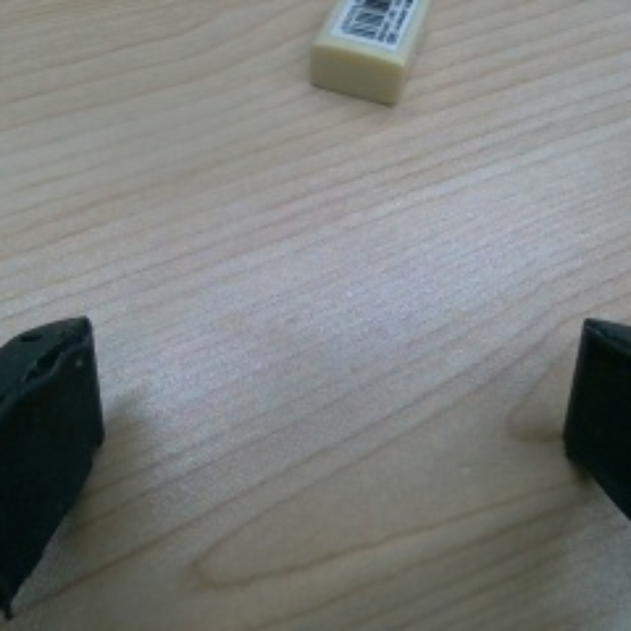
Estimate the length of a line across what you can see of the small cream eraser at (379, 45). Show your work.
Actual span ~ 2.2 cm
Edge pixels: (321, 31), (413, 54)
Span in the image = sqrt((413 - 321)**2 + (54 - 31)**2) = 95 px
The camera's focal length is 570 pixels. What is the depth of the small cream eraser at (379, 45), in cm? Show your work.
Distance from the camera = focal length * actual span / span in the image = 570 * 2.2 / 95 = 13.2 cm
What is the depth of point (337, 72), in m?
0.14
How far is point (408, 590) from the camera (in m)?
0.09
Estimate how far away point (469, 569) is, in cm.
9.2
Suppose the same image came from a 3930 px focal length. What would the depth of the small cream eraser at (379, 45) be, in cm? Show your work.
Distance from the camera = focal length * actual span / span in the image = 3930 * 2.2 / 95 = 91.0 cm
